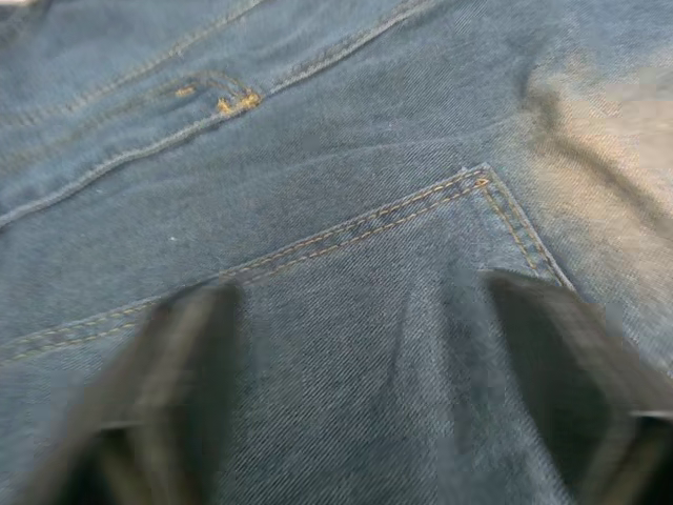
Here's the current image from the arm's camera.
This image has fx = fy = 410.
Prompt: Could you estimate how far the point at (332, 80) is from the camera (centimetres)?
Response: 19.7 cm

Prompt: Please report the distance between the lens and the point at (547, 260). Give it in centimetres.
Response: 13.3 cm

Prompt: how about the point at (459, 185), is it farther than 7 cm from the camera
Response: Yes

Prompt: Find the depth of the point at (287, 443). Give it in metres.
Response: 0.112 m

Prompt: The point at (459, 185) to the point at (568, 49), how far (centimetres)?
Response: 8.5 cm

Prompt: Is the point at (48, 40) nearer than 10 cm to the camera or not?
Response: No

